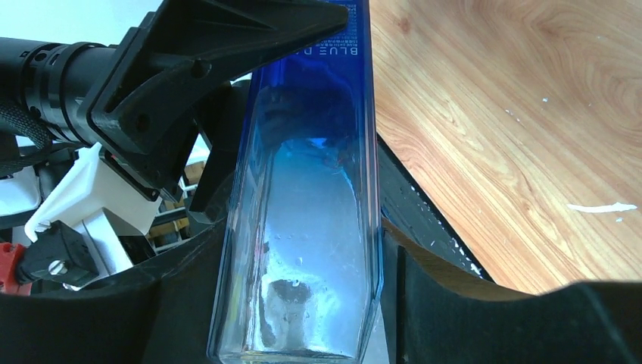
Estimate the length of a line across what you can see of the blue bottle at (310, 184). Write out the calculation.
True size ≈ 6.0 cm
Edges: (236, 173), (377, 194)
Apparent size = sqrt((377 - 236)^2 + (194 - 173)^2) = 143 px
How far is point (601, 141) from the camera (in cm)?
18.6
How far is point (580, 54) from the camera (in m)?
0.184
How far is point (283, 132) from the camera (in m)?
0.148
